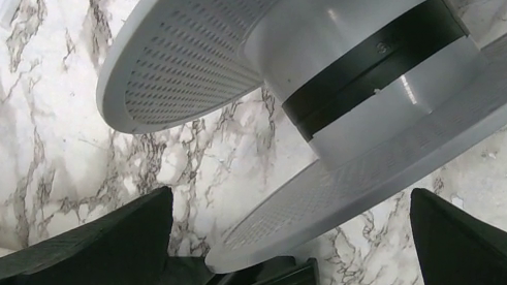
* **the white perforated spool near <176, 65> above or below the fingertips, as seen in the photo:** above
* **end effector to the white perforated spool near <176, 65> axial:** 2.3cm
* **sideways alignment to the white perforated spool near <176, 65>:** left: 3.7cm
